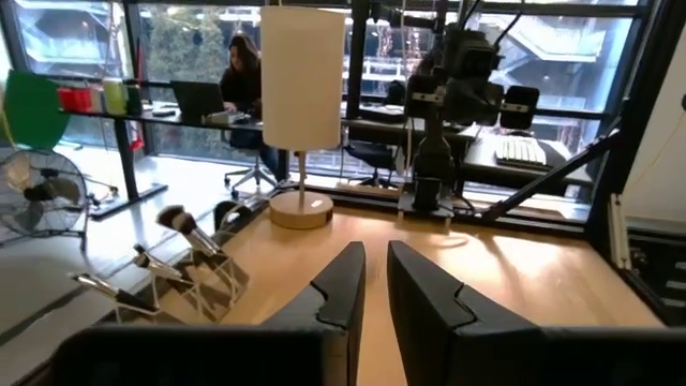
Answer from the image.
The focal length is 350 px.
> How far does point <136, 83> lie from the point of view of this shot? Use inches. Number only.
84.5
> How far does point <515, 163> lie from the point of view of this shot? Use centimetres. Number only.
102.9
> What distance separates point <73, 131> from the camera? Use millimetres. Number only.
3263
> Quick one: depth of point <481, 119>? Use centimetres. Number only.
48.8
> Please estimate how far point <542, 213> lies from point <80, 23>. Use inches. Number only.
166.9
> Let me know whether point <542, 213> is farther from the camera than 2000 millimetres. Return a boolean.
false
